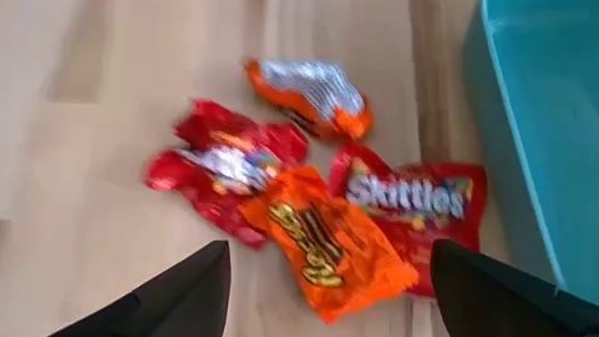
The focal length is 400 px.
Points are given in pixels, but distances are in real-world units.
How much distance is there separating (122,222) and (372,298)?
0.437 feet

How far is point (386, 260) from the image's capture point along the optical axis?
0.557ft

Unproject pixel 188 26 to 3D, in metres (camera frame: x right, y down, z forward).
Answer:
(-0.068, -0.086, 0.249)

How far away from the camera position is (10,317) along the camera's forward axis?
19.5cm

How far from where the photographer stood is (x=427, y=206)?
0.195 meters

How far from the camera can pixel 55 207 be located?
21.3 centimetres

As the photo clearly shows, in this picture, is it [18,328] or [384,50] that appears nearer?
[18,328]

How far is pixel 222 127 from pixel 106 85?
3.35 inches

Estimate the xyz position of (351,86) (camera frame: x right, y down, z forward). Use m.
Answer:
(0.027, -0.042, 0.212)

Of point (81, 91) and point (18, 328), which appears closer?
point (18, 328)

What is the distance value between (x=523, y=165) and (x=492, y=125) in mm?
34

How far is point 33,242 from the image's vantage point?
0.208 m

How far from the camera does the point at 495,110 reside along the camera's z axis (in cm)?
18.4

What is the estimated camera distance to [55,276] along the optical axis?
0.201 meters

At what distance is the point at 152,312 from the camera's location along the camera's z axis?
0.213 ft

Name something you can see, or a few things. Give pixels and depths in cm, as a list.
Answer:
- orange packet (324,244): 17.9 cm

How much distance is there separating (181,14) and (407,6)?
0.139 m

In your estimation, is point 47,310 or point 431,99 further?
point 431,99
